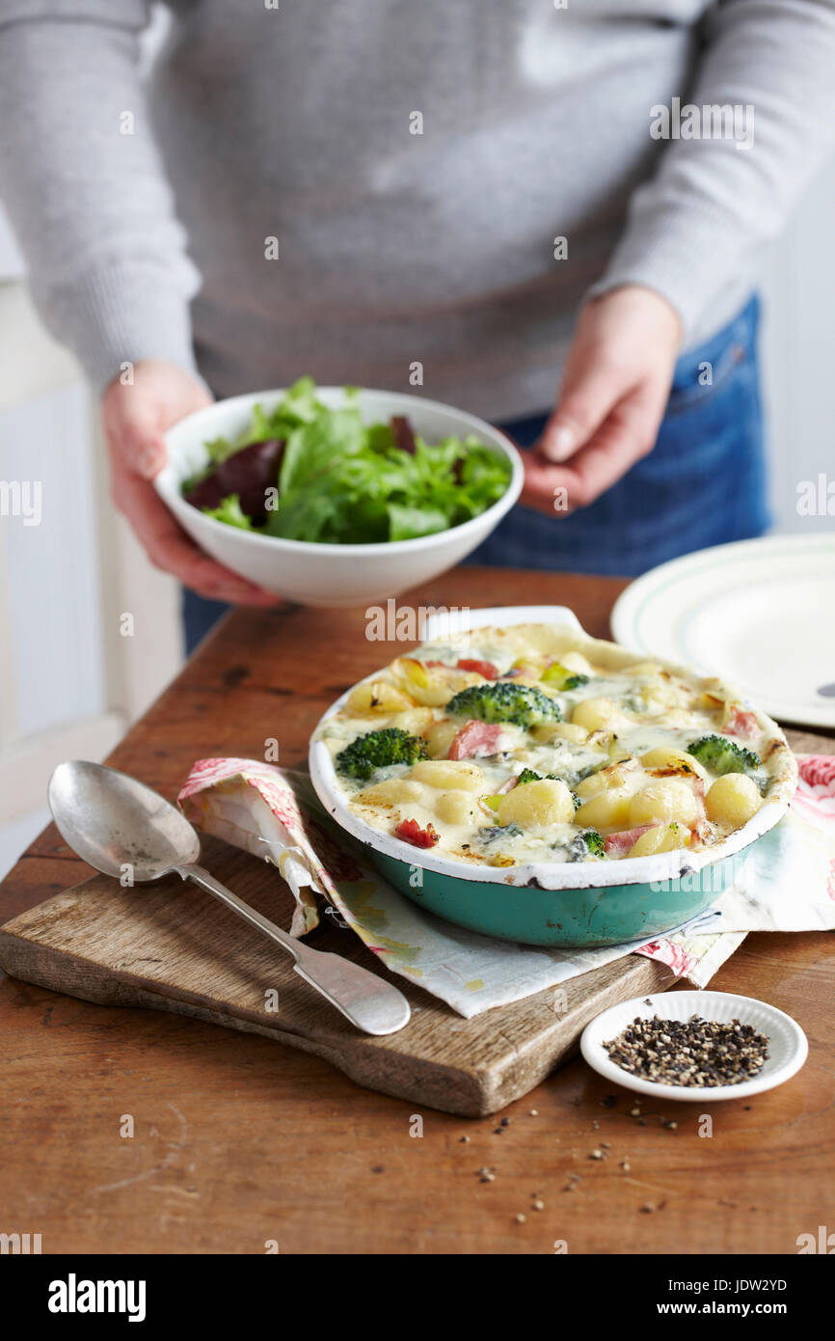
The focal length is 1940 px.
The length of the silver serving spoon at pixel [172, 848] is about 22.3cm.
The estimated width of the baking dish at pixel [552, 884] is 19.7cm.
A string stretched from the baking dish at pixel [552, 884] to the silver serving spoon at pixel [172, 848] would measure 22.3cm.
